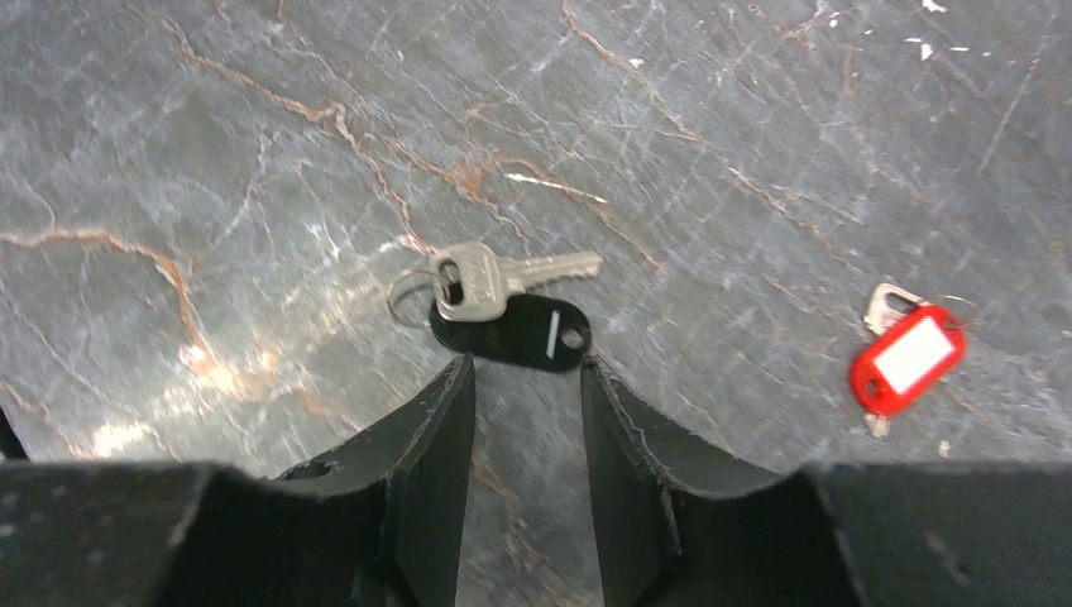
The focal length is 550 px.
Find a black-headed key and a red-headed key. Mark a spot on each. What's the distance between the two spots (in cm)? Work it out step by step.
Black-headed key: at (537, 338), depth ≈ 16.2 cm
Red-headed key: at (917, 350), depth ≈ 18.2 cm
Difference across the image ≈ 12.8 cm
Depth difference = 18.2 - 16.2 = 2.0 cm
Straight-line distance = √(difference across the image² + depth difference²) = √(12.8² + 2.0²) = 13.0 cm
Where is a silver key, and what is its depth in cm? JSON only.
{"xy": [497, 277], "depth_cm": 16.3}
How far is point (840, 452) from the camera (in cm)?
17.4
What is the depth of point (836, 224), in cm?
19.4
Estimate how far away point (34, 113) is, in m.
0.153
